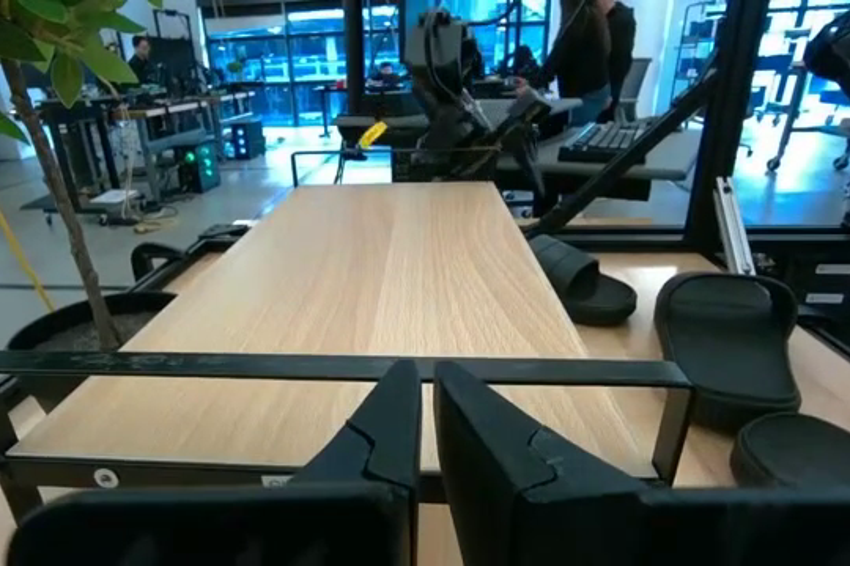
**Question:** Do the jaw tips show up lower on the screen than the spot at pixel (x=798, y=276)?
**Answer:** Yes.

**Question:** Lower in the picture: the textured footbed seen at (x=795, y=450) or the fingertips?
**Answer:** The textured footbed seen at (x=795, y=450) is lower in the picture.

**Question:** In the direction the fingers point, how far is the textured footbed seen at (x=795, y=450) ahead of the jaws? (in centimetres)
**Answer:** It's 16.2 cm.

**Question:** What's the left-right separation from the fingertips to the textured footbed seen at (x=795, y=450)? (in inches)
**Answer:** Just about 9.7 in right.

